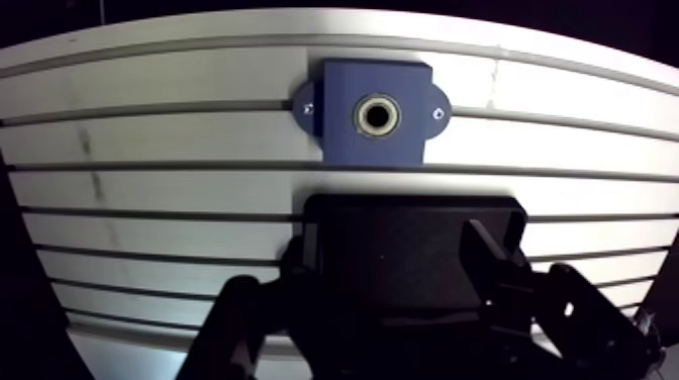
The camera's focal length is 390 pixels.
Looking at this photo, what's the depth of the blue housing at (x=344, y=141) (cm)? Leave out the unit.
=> 27.5
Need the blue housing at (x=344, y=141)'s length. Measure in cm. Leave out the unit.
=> 12.0
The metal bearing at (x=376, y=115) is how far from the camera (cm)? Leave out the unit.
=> 26.6
